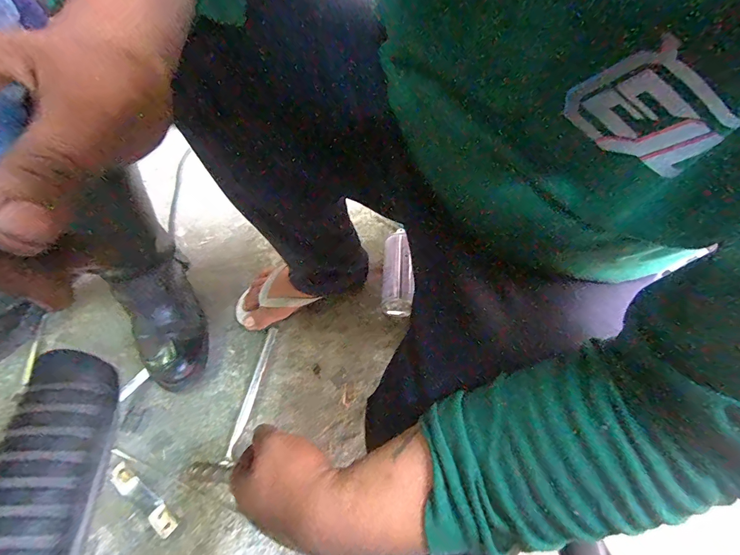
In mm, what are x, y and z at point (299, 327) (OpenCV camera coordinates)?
(-133, 95, 707)

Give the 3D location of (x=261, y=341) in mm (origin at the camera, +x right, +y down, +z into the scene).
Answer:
(-200, 118, 688)

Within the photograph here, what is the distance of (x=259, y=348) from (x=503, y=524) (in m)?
0.539

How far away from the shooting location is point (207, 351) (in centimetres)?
66.0

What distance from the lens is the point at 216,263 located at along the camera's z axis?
0.770 meters

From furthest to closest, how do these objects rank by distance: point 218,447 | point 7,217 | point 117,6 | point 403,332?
1. point 403,332
2. point 218,447
3. point 117,6
4. point 7,217

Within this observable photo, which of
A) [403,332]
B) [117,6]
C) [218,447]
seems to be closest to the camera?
[117,6]

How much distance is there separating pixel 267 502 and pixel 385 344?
43.6 cm

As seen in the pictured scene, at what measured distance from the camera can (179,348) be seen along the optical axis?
629 mm

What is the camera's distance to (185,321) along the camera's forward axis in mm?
651

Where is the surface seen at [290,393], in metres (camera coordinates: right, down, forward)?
(-0.137, 0.199, 0.643)

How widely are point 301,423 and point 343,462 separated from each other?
0.094 meters

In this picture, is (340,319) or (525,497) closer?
(525,497)

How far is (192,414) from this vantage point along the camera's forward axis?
0.619m

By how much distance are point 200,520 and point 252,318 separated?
313 mm

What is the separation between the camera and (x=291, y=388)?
64.7 cm

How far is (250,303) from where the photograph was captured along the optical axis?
0.689m

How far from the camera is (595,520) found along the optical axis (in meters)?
0.213

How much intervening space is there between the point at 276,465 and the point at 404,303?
442 millimetres

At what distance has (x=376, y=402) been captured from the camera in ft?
1.216

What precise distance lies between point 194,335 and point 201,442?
176 mm

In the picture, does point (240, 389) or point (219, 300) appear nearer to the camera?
point (240, 389)

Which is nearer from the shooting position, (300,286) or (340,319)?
(300,286)
